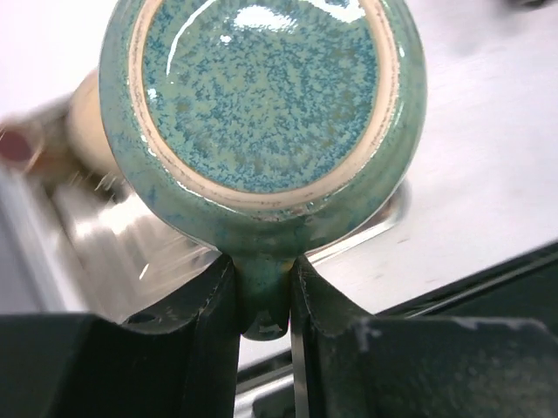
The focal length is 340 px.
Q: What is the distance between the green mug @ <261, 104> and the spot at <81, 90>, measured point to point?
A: The distance is about 23 centimetres.
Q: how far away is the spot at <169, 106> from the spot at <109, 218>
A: approx 29 centimetres
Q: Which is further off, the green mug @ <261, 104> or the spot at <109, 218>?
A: The spot at <109, 218> is further.
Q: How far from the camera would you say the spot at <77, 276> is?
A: 35 centimetres.
